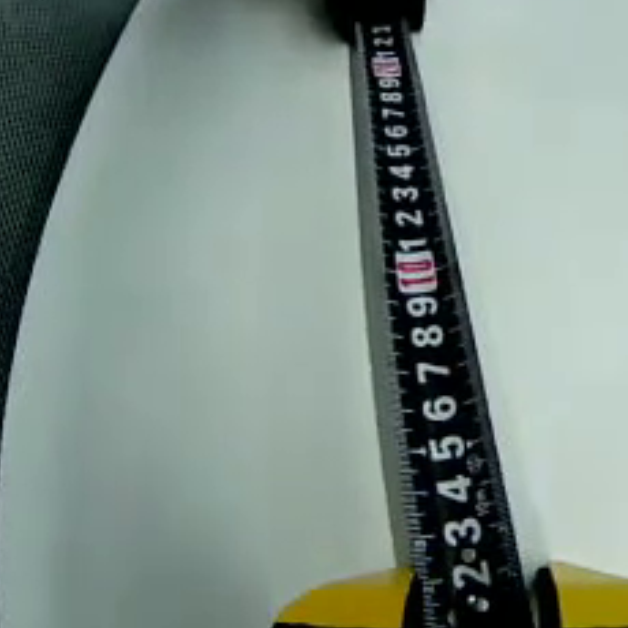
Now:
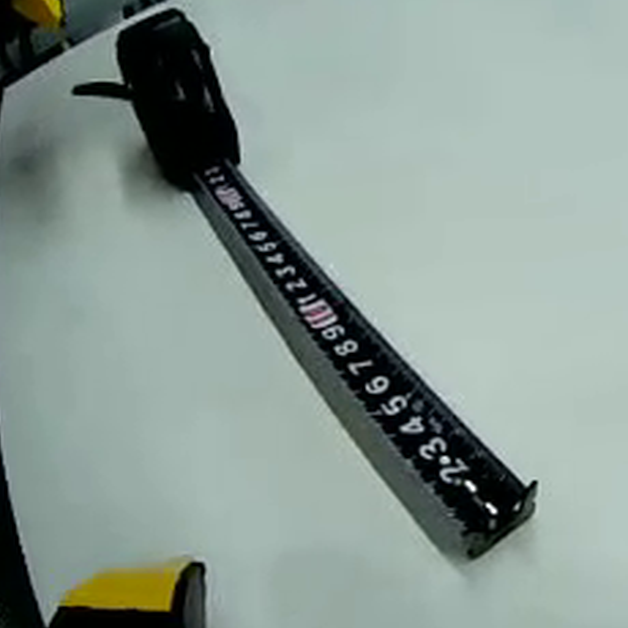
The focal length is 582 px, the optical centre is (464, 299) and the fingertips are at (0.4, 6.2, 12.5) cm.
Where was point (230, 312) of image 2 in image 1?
[327, 213]
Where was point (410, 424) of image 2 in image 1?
[442, 446]
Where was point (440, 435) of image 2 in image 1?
[472, 476]
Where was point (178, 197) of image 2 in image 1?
[335, 46]
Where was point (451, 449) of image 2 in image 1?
[474, 503]
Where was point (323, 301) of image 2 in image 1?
[430, 255]
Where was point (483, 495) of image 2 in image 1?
[482, 588]
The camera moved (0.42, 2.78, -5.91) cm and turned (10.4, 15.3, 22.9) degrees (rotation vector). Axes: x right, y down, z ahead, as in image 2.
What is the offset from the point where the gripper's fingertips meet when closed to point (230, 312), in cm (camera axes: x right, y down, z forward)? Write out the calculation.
Same point in image 1: (327, 213)
Lens distortion: significant, but it mostly cancels in the depth
Corrected for the turn = (327, 213) rotated by (-10.4, -15.3, -22.9) degrees = (147, 413)
Disparity in y = 413 - 312 = 101 px
Pixels from centre = 413 - 299 = 114 px
Depth = (focal length * move down - pixels from centre * move ahead) / disparity = (582 * 2.78 - 114 * (-5.91)) / 101 = (1617.96 - (-673.74)) / 101 = 2291.7 / 101 = 22.7 cm
Right of the camera ≈ -9.7 cm
Down from the camera ≈ 0.5 cm
From the fingertips = (right, down, depth) - fingertips = (-9.7, 0.5, 22.7) - (0.4, 6.2, 12.5) = (-10.1, -5.7, 10.2) cm
Between the fingers? no
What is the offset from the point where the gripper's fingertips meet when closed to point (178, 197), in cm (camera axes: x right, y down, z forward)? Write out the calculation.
Same point in image 1: (335, 46)
Lens distortion: too large to triangulate
Depth by eye ≈ 28.6 cm
Right of the camera ≈ -15.6 cm
Down from the camera ≈ -5.6 cm
From the fingertips = (right, down, depth) - fingertips = (-15.6, -5.6, 28.6) - (0.4, 6.2, 12.5) = (-16.0, -11.8, 16.1) cm
Between the fingers? no
